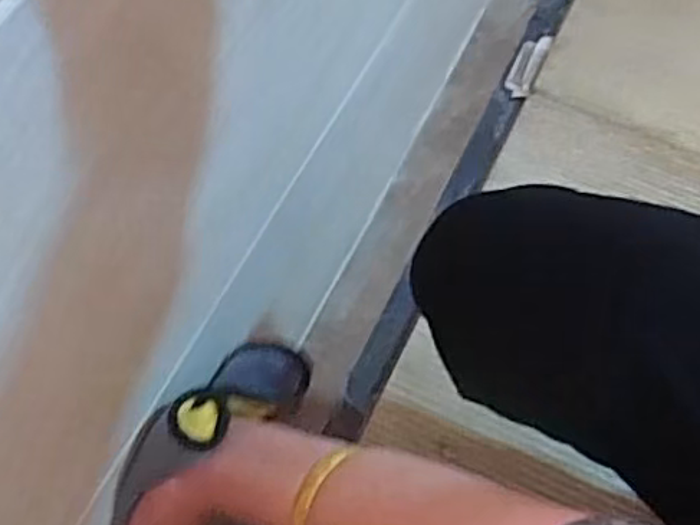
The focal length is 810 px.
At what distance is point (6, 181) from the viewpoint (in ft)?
0.93

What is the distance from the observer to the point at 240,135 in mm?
460

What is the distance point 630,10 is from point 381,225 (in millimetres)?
440

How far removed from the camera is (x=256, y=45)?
434mm

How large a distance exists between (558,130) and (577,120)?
0.03 metres

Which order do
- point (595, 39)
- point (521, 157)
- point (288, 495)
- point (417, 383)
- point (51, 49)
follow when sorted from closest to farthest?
point (51, 49) < point (288, 495) < point (417, 383) < point (521, 157) < point (595, 39)

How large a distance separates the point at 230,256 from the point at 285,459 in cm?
14.3

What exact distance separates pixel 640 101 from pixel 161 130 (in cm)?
73.9

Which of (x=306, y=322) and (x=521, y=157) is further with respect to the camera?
(x=521, y=157)

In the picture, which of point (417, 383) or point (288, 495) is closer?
point (288, 495)

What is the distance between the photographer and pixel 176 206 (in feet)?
1.40

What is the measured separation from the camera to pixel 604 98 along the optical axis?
38.14 inches

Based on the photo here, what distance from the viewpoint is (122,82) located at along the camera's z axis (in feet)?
1.09

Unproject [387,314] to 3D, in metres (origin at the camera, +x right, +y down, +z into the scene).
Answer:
(0.039, 0.054, 0.845)

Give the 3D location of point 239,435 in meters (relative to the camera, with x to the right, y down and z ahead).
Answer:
(-0.067, 0.105, 0.495)

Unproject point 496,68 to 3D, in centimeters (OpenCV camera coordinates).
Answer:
(18.0, -23.9, 100.5)

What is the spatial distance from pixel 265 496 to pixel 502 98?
655 millimetres

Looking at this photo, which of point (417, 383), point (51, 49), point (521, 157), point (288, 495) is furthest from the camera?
point (521, 157)

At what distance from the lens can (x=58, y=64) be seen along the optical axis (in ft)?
0.93

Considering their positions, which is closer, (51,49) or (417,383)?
(51,49)

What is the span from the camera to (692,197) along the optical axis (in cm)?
89.9

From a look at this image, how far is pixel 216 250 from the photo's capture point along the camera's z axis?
506 mm

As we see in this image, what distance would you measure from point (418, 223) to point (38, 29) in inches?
26.15
